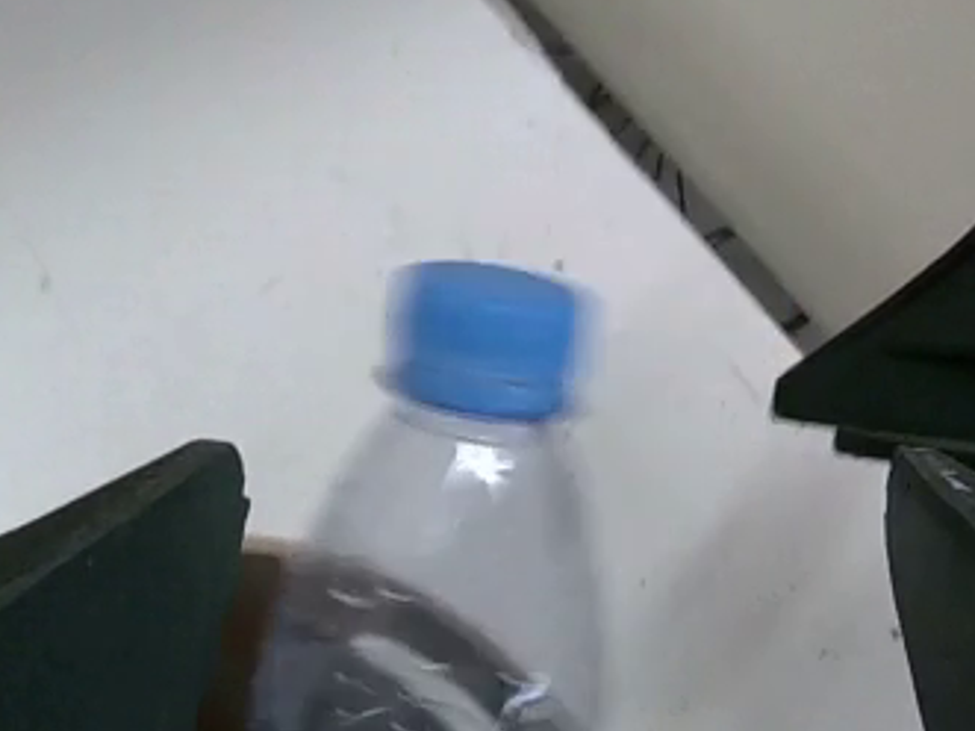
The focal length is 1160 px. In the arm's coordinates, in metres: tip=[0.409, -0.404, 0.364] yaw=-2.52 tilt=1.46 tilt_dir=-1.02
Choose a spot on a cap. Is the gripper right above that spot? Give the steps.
Cap: pixel (481, 331)
Going straight down, the gripper lands at: (389, 587)
Offset right in the image ≈ 0.000 m
Offset up in the image ≈ 0.034 m
Image right, in the arm's axes = (cos(yaw), sin(yaw)) = (cos(-2.52), sin(-2.52)) = (-0.813, -0.582)
Image up, in the arm's axes = (-sin(yaw), cos(yaw)) = (0.582, -0.813)
Move = offset right × image right + offset up × image up = 0.000 × (-0.813, -0.582) + 0.034 × (0.582, -0.813) = (0.020, -0.028) m
Goal = tip + move = (0.409, -0.404) + (0.020, -0.028) = (0.429, -0.432) m
Length of the move = √(0.020² + (-0.028)²) = 0.034 m
Lined up (within 0.02 m)? 0.034 ≥ 0.02, so no
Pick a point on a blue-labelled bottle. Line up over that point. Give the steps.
Blue-labelled bottle: pixel (422, 714)
Going straight down, the gripper lands at: (389, 587)
Offset right in the image ≈ 0.009 m
Offset up in the image ≈ -0.019 m
Image right, in the arm's axes = (cos(yaw), sin(yaw)) = (cos(-2.52), sin(-2.52)) = (-0.813, -0.582)
Image up, in the arm's axes = (-sin(yaw), cos(yaw)) = (0.582, -0.813)
Move = offset right × image right + offset up × image up = 0.009 × (-0.813, -0.582) + (-0.019) × (0.582, -0.813) = (-0.018, 0.010) m
Goal = tip + move = (0.409, -0.404) + (-0.018, 0.010) = (0.391, -0.394) m
Length of the move = √((-0.018)² + 0.010²) = 0.021 m
Lined up already (within 0.02 m)? 0.021 ≥ 0.02, so no
